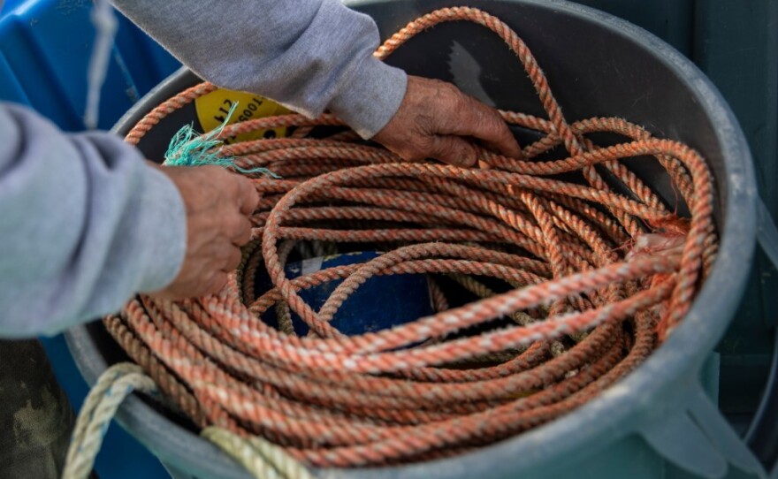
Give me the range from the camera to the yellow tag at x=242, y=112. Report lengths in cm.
130.8 centimetres.
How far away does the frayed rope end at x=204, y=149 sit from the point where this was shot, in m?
1.170 metres.
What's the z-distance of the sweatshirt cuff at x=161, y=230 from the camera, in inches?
36.2 inches.
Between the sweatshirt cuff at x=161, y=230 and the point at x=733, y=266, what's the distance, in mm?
417 millimetres.
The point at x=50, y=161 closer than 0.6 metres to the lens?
No.
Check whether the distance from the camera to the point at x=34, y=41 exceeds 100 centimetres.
Yes.
